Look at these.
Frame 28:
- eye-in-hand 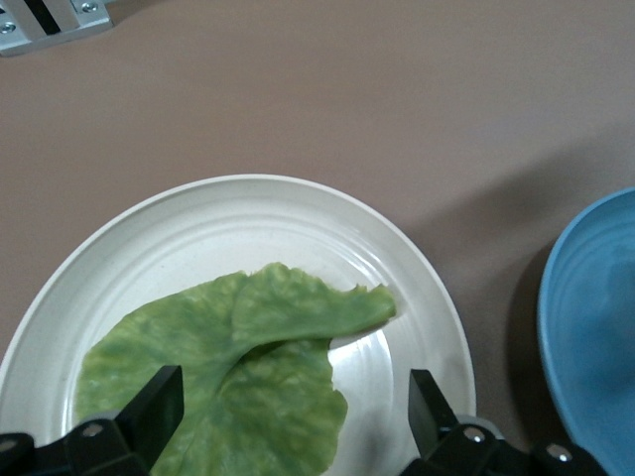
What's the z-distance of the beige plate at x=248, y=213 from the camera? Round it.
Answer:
about 0.21 m
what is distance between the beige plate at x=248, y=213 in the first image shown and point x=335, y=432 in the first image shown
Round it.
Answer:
about 0.12 m
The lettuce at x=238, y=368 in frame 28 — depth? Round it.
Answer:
about 0.18 m
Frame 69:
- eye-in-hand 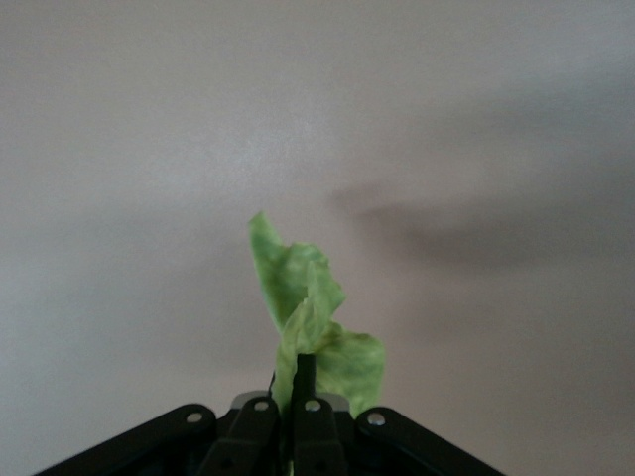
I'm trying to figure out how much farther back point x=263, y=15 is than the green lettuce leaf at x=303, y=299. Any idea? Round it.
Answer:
about 0.10 m
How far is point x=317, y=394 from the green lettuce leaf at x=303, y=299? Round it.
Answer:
about 0.05 m
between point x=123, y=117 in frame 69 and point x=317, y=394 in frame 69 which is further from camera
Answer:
point x=123, y=117 in frame 69
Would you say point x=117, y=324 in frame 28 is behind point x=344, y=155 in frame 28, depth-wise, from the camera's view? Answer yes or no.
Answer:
no
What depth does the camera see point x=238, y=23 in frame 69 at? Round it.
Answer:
about 0.28 m
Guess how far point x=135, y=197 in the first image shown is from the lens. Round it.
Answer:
about 0.23 m
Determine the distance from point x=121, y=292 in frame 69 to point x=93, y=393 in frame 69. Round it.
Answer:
about 0.13 m
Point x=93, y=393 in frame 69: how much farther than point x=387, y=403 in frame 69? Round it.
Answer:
about 0.05 m
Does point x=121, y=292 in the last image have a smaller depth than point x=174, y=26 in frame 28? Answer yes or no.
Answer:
no
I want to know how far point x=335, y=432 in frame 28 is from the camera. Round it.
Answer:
about 0.16 m
